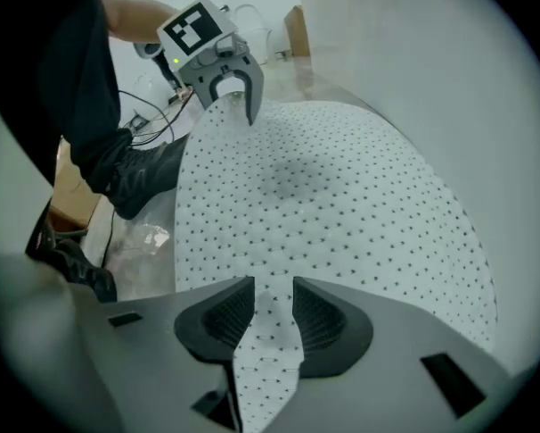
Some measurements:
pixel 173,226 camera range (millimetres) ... 197
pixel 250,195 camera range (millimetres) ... 171
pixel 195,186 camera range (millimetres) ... 179
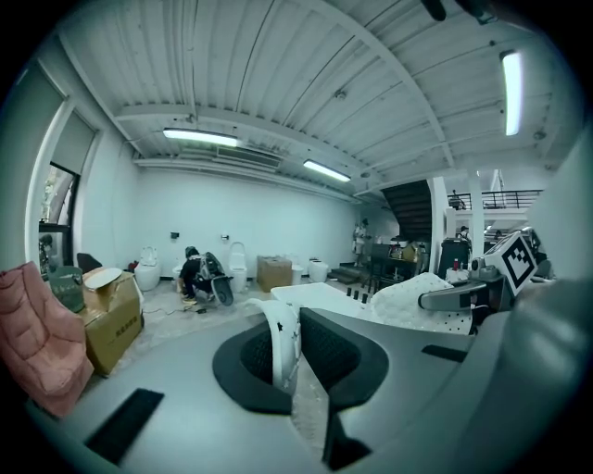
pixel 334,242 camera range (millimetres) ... 4653
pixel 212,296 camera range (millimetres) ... 2044
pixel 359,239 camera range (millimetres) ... 4918
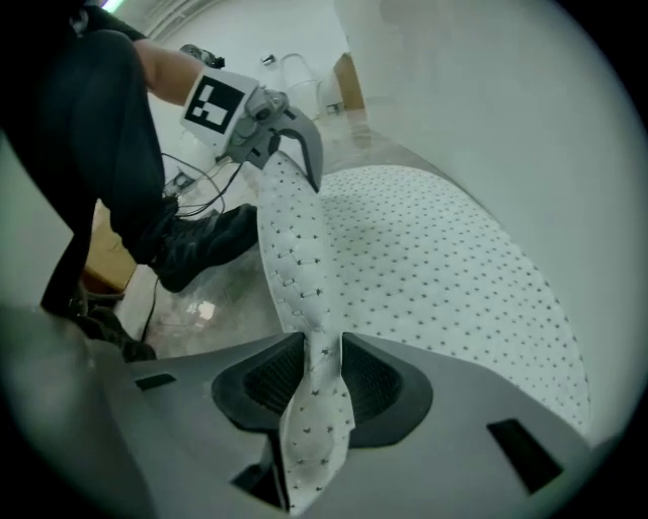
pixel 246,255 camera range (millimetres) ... 261
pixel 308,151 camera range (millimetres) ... 168
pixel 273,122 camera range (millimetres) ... 144
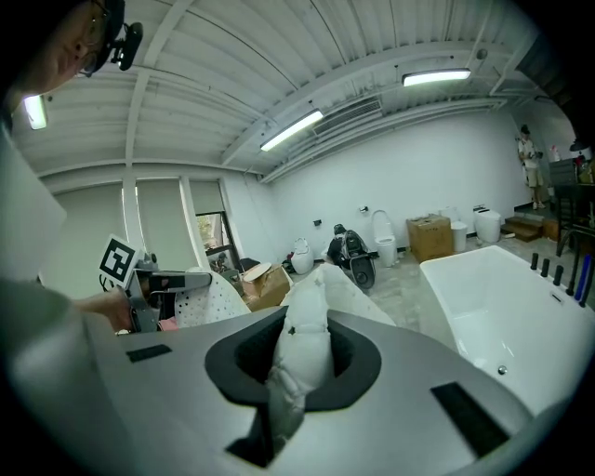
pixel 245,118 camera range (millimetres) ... 1833
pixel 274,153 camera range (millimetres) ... 3138
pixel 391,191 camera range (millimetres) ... 2508
